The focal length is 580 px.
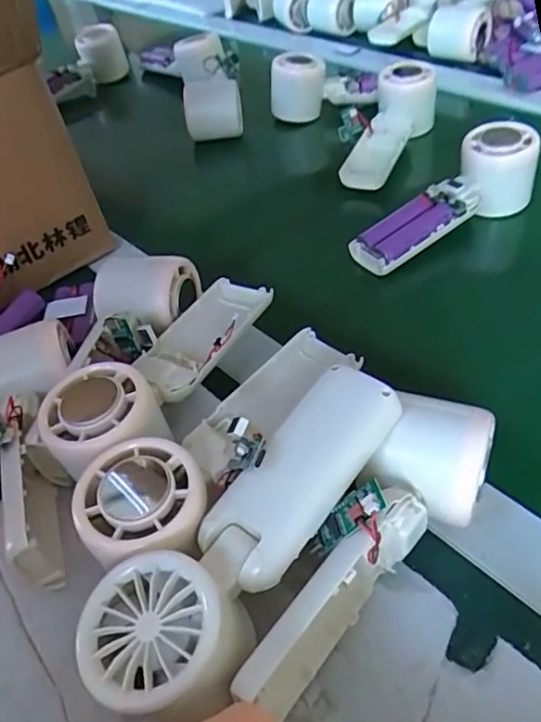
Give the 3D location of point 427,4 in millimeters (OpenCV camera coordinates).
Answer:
(205, -466, 755)

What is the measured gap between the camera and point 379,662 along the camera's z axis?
0.239 meters

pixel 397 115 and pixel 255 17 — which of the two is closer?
pixel 397 115

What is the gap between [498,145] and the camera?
0.446m

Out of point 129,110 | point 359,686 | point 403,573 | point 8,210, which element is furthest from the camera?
point 129,110

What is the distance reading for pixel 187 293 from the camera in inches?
15.40

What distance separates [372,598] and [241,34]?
0.896m

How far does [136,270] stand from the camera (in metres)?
0.387

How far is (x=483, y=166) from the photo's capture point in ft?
1.471

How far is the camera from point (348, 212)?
52.5 centimetres

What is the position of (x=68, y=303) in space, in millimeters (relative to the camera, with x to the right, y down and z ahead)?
(-145, -41, 420)

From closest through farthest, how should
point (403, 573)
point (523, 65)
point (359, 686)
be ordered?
1. point (359, 686)
2. point (403, 573)
3. point (523, 65)

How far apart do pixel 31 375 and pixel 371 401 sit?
0.678 feet

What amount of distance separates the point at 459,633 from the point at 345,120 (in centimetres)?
46.1

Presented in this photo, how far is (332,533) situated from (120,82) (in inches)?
29.42

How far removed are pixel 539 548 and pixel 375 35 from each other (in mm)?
670

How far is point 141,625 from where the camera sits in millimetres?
212

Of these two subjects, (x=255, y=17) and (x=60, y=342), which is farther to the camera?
(x=255, y=17)

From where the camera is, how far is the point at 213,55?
65.2cm

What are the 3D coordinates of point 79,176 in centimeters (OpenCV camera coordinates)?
(-16.1, -15.5, 49.1)

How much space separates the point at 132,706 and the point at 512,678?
0.147 metres

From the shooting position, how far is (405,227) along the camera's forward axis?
434 mm

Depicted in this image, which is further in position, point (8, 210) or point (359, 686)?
point (8, 210)
